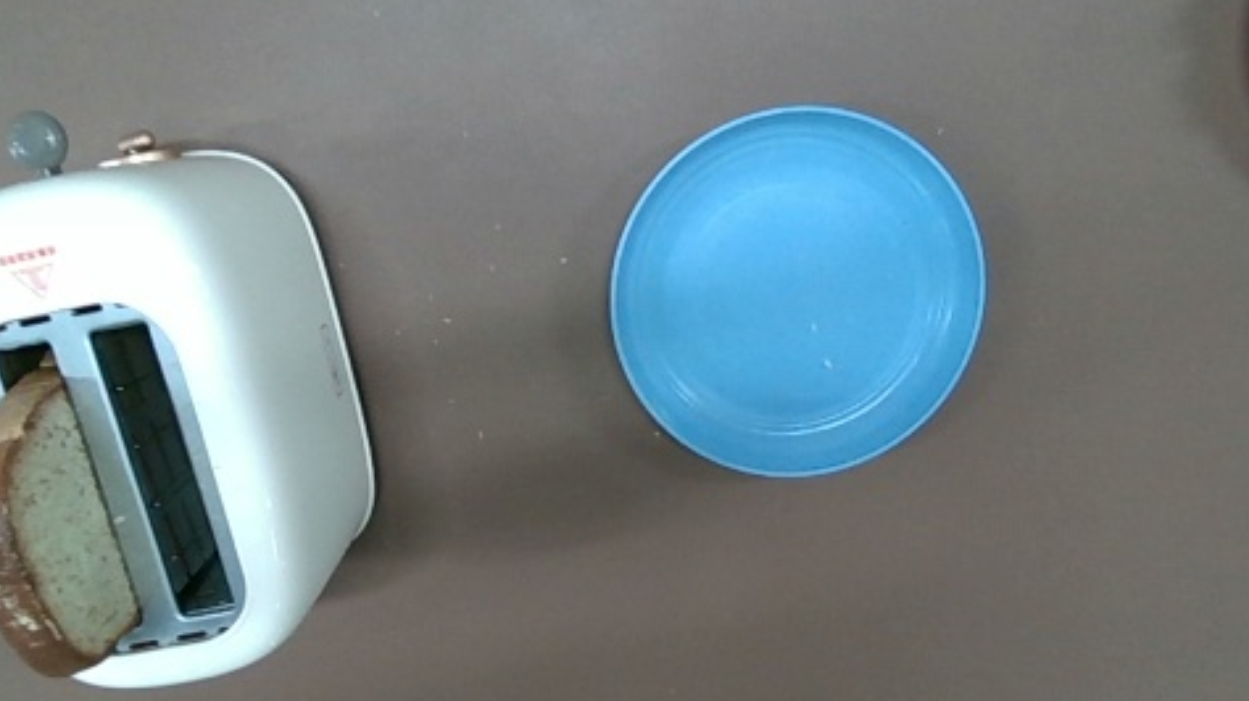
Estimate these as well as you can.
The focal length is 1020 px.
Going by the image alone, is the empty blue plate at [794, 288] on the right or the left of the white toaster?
Right.
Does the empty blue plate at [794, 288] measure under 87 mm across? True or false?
False.
